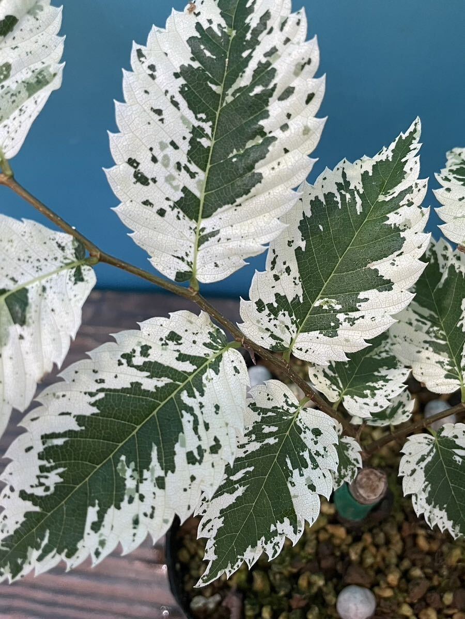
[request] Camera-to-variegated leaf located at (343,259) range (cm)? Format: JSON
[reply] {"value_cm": 17.6}
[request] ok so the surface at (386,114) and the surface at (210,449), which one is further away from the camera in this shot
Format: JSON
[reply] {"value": "surface at (386,114)"}
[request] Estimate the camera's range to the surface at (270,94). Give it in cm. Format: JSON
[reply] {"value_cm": 15.2}
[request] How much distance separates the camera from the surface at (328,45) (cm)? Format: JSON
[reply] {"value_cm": 23.3}
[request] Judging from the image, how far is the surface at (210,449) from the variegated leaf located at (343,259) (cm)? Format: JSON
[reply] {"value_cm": 5.6}
